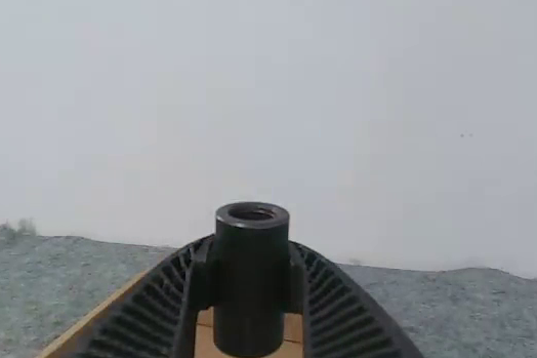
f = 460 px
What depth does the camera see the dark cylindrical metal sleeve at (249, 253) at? 11.0 cm.
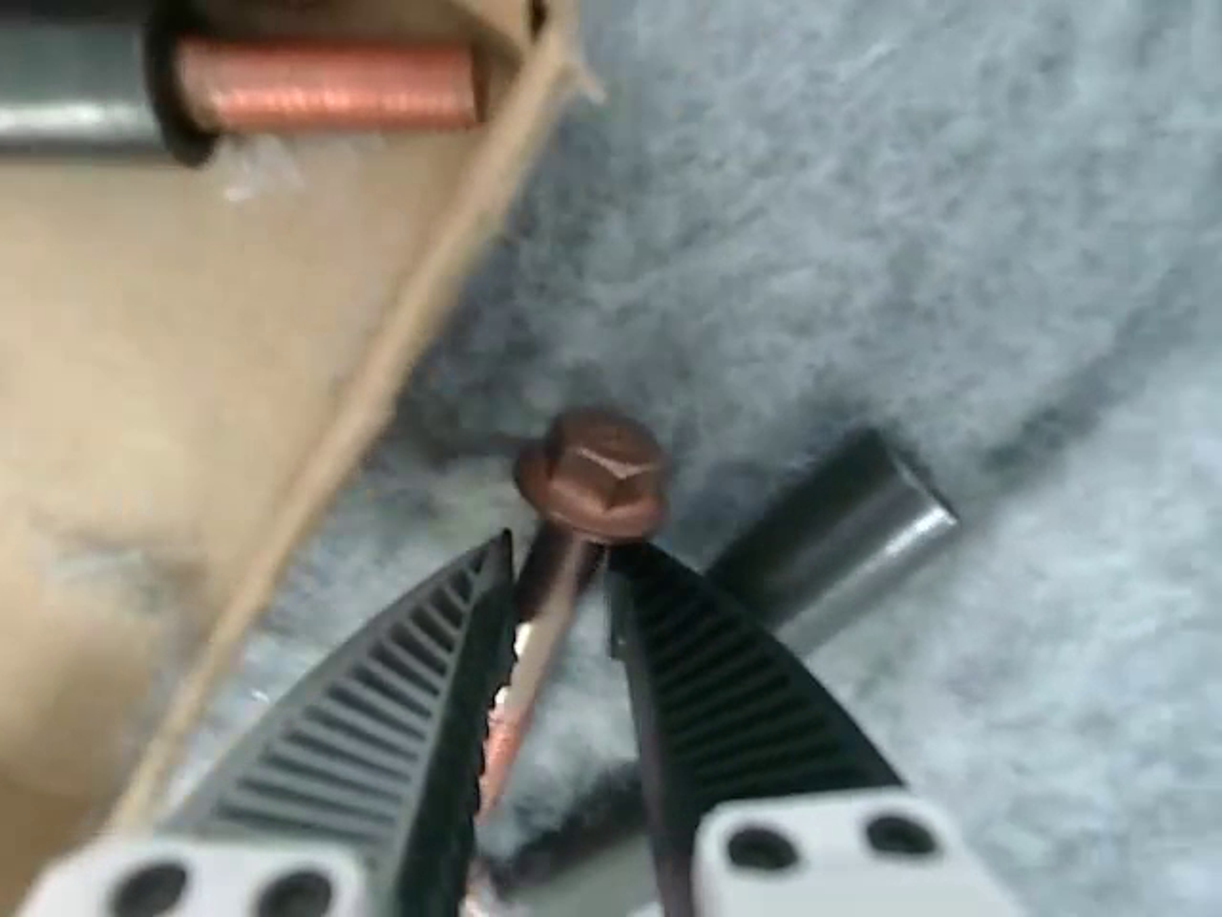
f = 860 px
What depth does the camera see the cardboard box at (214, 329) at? 13.2 cm.
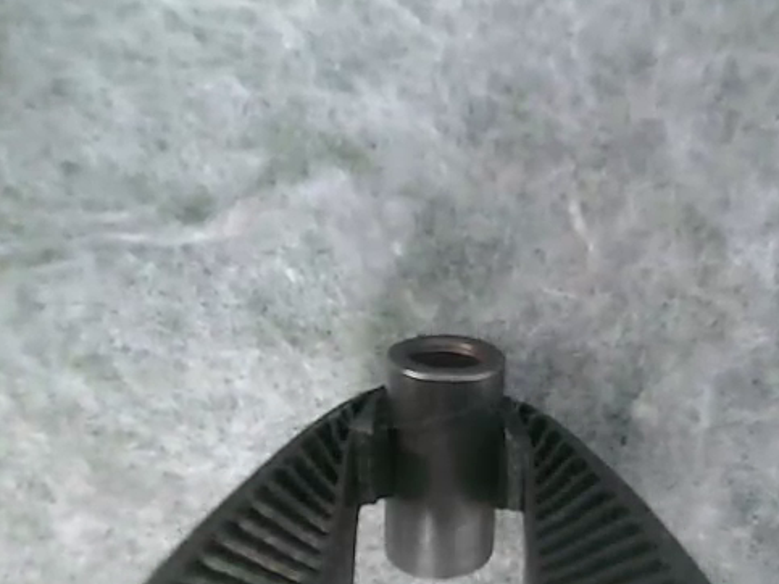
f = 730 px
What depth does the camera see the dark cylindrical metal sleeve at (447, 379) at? 10.6 cm.
